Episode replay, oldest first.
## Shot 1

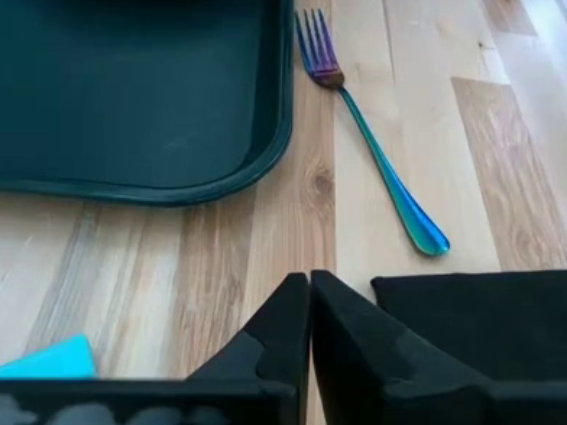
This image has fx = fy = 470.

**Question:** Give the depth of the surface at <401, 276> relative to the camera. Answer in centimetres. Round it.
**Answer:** 23

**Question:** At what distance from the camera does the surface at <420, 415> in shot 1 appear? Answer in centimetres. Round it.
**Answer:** 5

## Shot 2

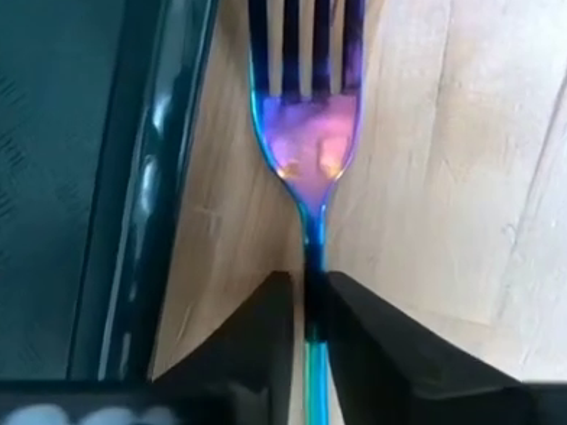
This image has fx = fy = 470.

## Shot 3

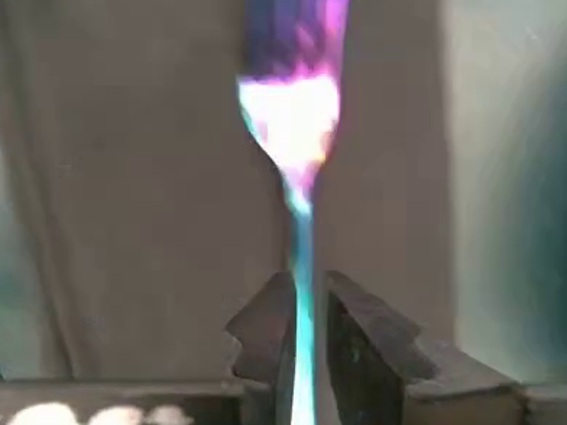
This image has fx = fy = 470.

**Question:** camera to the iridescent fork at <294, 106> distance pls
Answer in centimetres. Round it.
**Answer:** 12

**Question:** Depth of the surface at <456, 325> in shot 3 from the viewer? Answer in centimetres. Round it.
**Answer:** 15

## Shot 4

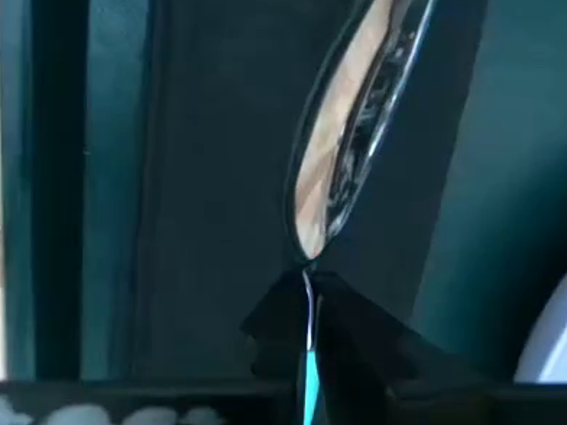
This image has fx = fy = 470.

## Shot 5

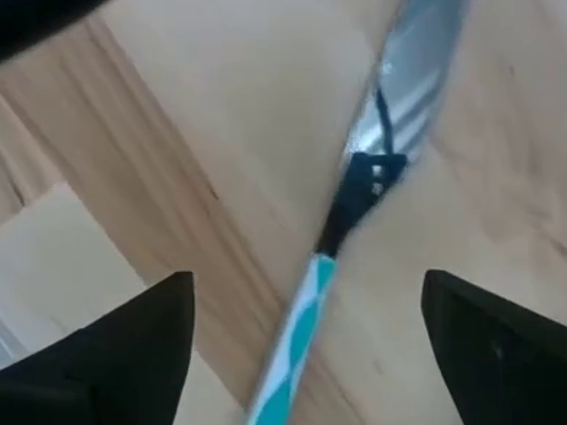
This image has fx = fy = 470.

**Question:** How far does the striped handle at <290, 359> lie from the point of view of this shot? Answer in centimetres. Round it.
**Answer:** 14

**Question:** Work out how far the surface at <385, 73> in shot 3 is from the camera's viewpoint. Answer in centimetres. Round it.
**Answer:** 13

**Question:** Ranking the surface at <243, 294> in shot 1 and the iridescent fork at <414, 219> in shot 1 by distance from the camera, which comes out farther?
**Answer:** iridescent fork at <414, 219> in shot 1

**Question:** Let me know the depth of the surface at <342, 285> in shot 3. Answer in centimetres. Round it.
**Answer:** 10

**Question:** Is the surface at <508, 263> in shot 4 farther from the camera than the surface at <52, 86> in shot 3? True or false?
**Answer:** True.

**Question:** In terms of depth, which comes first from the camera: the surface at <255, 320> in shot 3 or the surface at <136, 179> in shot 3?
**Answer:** surface at <255, 320> in shot 3

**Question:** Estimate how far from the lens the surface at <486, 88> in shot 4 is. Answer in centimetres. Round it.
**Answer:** 18

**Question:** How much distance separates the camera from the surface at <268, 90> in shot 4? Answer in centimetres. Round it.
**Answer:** 16

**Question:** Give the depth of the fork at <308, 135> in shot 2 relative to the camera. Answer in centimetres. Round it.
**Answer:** 9

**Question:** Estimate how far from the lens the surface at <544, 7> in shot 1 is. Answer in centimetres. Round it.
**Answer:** 42

